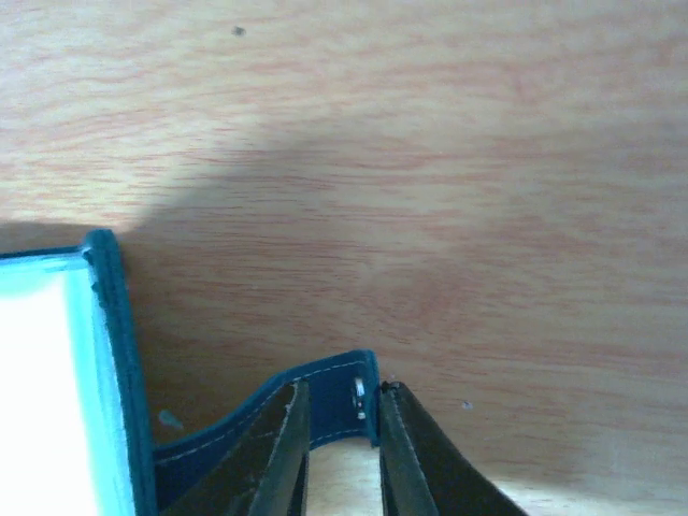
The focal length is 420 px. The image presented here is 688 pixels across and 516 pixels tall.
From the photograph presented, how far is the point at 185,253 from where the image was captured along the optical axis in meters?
0.12

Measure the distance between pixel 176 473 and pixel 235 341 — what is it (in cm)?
4.0

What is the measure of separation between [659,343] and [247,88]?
0.390 ft

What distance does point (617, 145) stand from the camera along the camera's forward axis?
0.09m

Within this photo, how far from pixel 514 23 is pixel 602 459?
0.10m

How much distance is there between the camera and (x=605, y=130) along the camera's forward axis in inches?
3.67

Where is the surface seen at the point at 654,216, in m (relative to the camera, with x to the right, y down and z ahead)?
(0.069, -0.008, 0.092)

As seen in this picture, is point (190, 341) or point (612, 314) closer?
point (612, 314)

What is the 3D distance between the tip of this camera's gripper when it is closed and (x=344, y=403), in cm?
1.2

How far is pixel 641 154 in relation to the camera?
92mm

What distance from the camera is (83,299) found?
0.375 feet

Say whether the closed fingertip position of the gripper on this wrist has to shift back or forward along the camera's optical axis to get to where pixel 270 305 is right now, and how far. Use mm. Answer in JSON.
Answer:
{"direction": "forward", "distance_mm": 23}

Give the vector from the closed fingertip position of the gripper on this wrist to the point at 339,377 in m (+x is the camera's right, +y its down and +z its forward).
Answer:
(-0.001, -0.002, 0.013)

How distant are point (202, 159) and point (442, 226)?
70 mm

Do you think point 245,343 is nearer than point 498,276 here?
No

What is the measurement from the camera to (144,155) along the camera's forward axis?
12.6 centimetres

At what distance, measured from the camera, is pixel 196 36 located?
11.8cm

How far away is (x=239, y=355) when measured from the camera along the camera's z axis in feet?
0.40

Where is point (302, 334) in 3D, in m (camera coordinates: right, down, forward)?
(-0.011, 0.022, 0.117)

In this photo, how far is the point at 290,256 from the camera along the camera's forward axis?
0.12m

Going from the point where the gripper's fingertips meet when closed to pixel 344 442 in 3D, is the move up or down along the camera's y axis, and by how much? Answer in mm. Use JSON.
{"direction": "down", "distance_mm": 18}

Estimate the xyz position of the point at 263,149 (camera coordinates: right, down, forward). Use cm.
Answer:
(-2.1, -2.9, 11.6)

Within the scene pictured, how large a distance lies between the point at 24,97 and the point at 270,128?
8.9 centimetres

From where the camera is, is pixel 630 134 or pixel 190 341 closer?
pixel 630 134

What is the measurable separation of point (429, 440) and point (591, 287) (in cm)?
5.8
